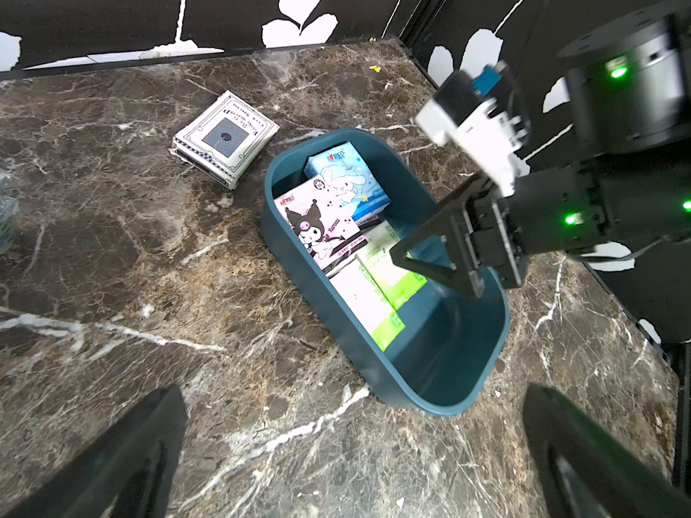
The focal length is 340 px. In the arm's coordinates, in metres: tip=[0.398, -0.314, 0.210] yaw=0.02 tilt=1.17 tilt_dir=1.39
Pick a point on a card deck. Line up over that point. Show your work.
Card deck: pixel (225, 139)
Where the gripper would land: (237, 455)
Gap right in the picture ≈ -0.067 m
Gap up in the picture ≈ 0.237 m
Picture right, in the arm's axes = (cos(yaw), sin(yaw)) = (cos(0.02), sin(0.02)) = (1.000, 0.020)
Picture up, in the arm's axes = (-sin(yaw), cos(yaw)) = (-0.020, 1.000)
Move = gap right × picture right + gap up × picture up = -0.067 × (1.000, 0.020) + 0.237 × (-0.020, 1.000) = (-0.072, 0.236) m
Target = tip + move = (0.398, -0.314) + (-0.072, 0.236) = (0.326, -0.078) m
Length of the move = √((-0.072)² + 0.236²) = 0.247 m
Lined up before moving (within 0.02 m)? 0.247 ≥ 0.02, so no
